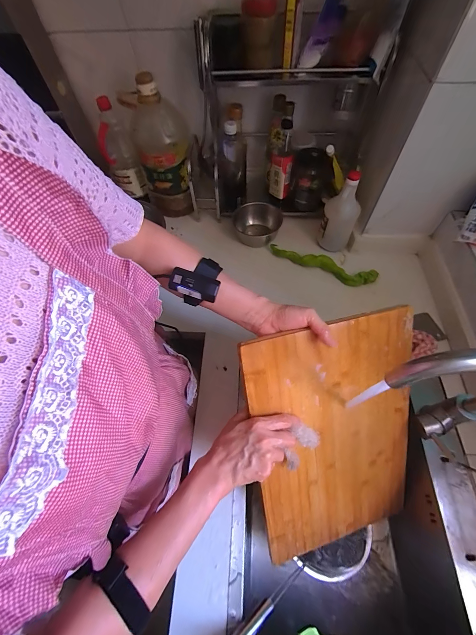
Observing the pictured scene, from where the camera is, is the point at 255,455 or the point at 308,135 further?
the point at 308,135

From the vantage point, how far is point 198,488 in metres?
0.358

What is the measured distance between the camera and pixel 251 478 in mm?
375

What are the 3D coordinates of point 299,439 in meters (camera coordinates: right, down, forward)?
(0.093, 0.184, 0.413)

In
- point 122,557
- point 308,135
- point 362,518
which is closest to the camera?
point 122,557

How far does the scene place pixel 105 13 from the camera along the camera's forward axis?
0.647m

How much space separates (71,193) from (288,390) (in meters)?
0.369

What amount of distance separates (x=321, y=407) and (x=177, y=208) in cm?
73.5

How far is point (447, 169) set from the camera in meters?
0.601

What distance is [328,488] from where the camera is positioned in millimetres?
508

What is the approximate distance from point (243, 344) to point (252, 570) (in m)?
0.567

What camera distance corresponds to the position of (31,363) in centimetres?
18.9

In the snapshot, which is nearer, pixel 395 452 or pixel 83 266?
pixel 83 266

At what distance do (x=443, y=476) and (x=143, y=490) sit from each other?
0.541m

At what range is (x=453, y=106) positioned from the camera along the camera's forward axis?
49.7 centimetres

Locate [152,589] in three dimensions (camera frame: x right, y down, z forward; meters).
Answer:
(-0.091, 0.289, 0.290)

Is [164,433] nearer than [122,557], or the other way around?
[122,557]

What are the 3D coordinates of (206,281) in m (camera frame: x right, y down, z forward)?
(-0.044, -0.050, 0.380)

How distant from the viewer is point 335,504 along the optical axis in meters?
0.532

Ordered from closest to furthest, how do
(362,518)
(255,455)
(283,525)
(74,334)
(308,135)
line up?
(74,334), (255,455), (283,525), (362,518), (308,135)

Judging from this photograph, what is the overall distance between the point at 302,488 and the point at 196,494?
231mm

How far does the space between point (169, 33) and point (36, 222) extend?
75.0cm

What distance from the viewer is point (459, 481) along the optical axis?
50.5cm
